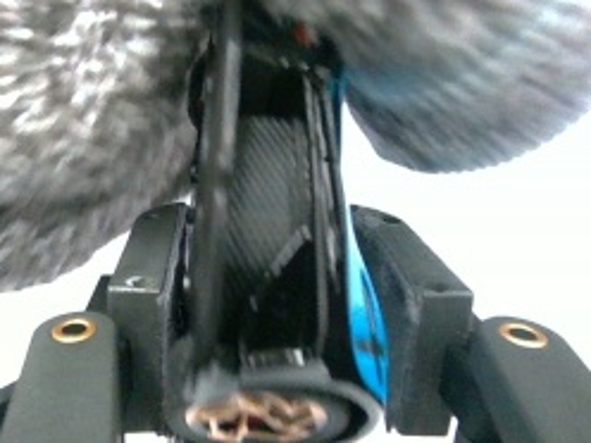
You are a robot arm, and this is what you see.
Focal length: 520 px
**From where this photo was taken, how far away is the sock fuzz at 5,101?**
74 mm

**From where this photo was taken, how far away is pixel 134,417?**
73 mm

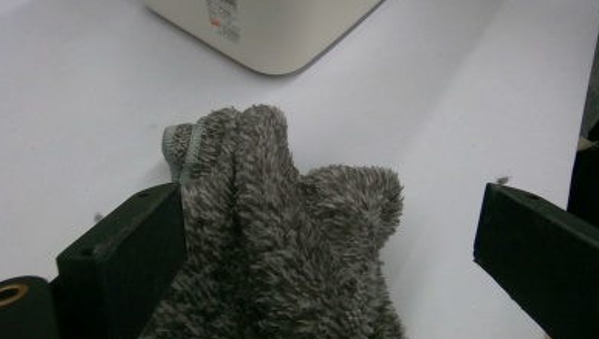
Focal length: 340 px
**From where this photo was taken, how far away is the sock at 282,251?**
109 mm

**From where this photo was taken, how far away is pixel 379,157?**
223 mm

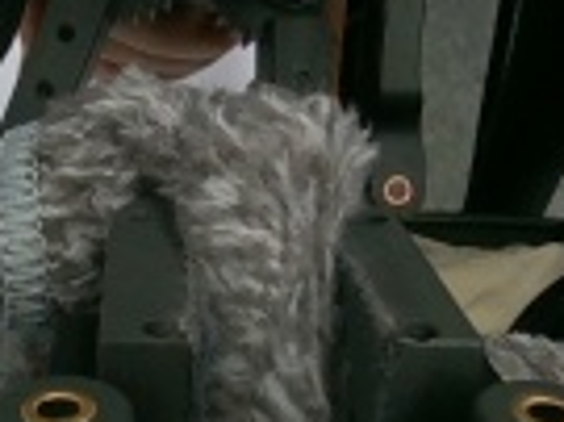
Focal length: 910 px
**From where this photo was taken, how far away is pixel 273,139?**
89 mm

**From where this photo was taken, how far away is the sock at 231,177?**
86 mm

